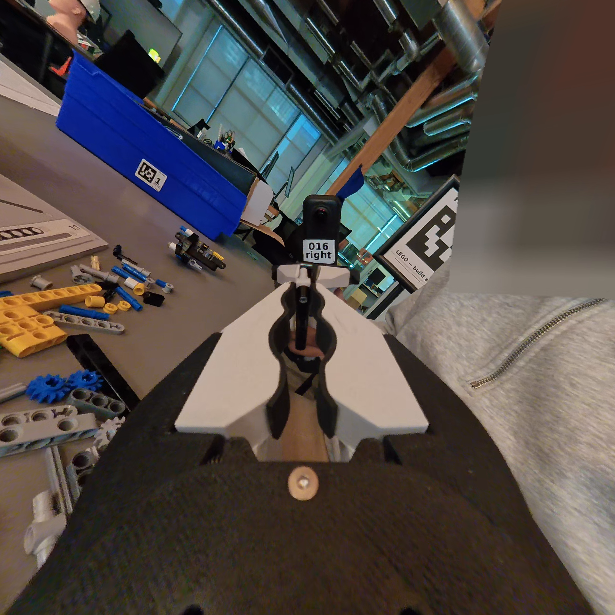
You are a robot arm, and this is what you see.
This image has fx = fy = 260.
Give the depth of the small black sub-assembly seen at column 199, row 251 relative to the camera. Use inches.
13 in
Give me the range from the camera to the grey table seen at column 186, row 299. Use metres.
0.26 m
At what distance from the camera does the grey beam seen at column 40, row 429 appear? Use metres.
0.10 m
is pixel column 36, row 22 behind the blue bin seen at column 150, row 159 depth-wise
yes
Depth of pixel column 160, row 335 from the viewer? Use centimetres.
20 cm
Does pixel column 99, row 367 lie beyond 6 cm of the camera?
yes
